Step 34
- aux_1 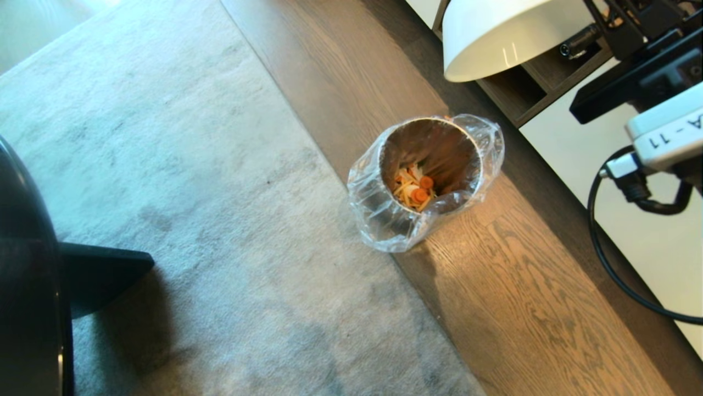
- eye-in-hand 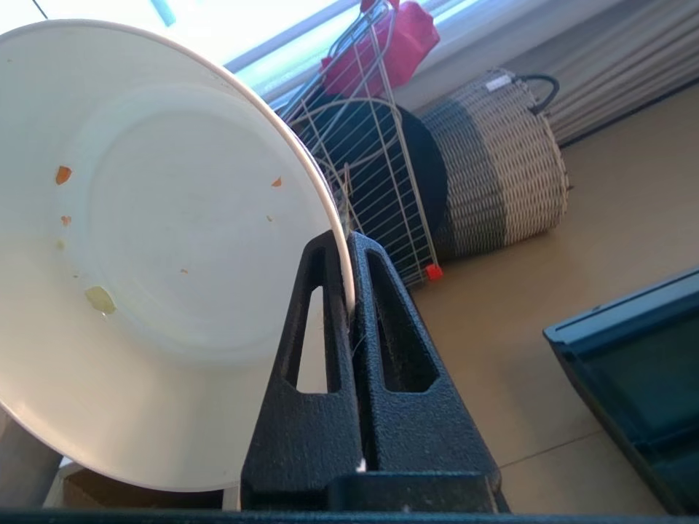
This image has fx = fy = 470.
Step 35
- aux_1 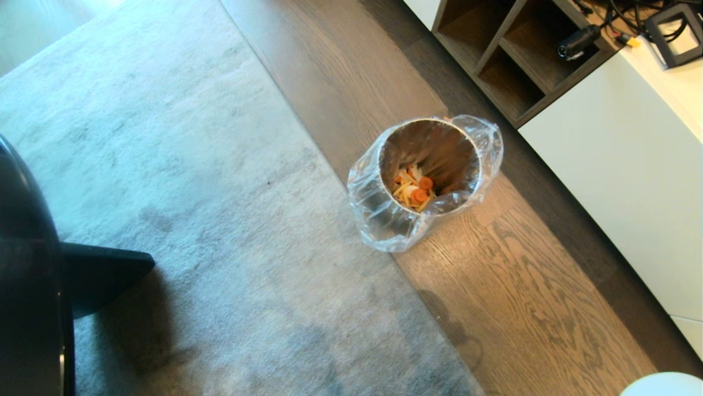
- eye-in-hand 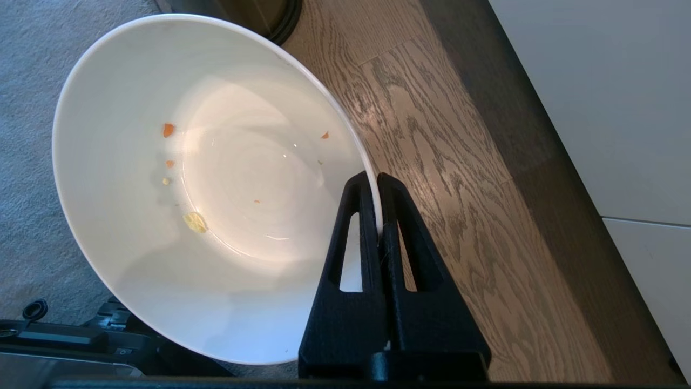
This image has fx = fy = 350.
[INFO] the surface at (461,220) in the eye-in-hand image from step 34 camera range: 1.055 m
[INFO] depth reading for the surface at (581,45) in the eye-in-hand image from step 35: 0.401 m
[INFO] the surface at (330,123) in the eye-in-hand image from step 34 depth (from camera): 0.939 m
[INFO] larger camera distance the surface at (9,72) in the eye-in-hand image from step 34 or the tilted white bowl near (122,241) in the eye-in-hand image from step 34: The tilted white bowl near (122,241) in the eye-in-hand image from step 34
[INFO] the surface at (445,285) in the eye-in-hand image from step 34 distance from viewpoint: 1.142 m
